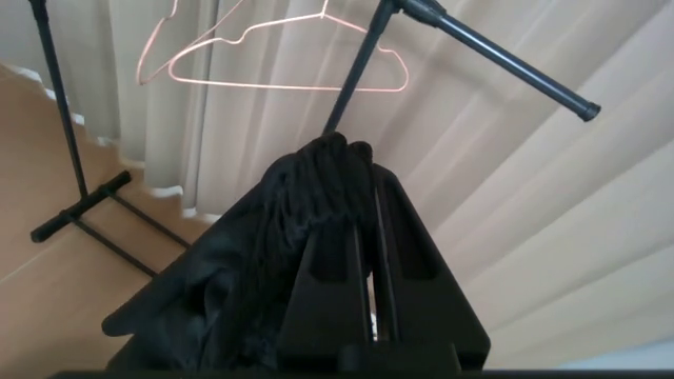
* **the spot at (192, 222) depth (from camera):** 1414 millimetres
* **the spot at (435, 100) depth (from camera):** 756 millimetres
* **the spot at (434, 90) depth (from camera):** 744 millimetres
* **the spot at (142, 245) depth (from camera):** 1277 millimetres
